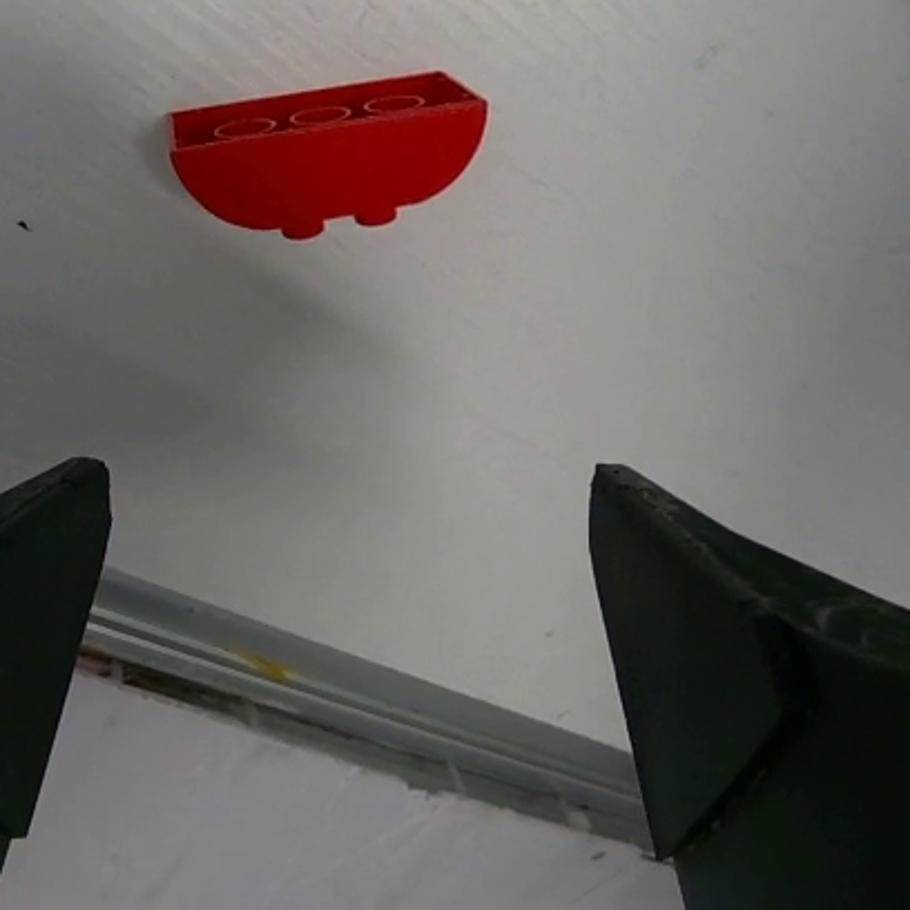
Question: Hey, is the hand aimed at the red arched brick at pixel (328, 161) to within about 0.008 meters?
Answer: Nope.

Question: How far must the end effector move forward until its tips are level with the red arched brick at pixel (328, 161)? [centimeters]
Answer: 6.3 centimeters.

